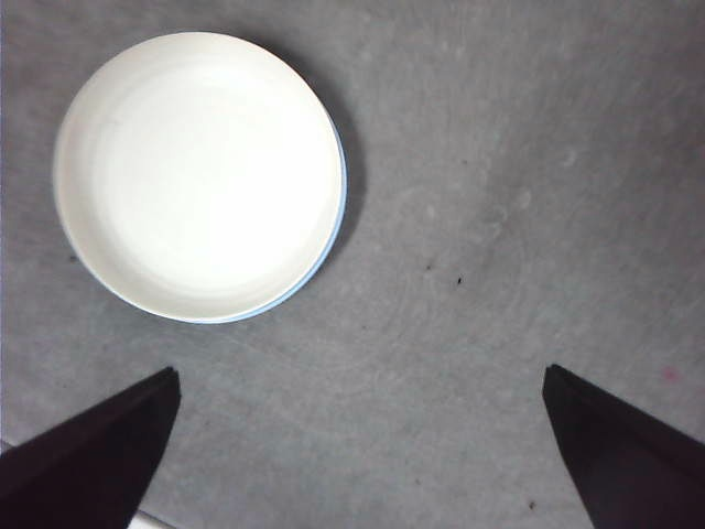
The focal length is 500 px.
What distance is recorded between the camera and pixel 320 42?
381 millimetres

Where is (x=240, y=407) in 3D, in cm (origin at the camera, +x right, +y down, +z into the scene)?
(-9.0, 10.8, 37.3)

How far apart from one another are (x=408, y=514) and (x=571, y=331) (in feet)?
0.576

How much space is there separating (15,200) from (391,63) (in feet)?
1.037

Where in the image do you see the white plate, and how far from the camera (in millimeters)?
(195, 173), 372 millimeters

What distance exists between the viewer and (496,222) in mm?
363

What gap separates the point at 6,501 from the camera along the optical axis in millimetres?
71

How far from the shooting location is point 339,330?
0.369 m

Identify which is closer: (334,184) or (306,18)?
(334,184)

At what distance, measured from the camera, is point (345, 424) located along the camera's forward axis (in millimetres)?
365

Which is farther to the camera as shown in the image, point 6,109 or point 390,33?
point 6,109

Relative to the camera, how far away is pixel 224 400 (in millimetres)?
375

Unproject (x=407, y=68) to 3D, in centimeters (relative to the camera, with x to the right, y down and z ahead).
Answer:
(3.4, -14.6, 37.4)

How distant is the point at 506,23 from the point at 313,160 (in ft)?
0.575

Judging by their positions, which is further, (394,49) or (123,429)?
(394,49)

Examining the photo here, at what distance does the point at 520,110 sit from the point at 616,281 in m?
0.141

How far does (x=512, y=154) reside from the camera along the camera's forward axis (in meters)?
0.365

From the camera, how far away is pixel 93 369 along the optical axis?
38.6 cm
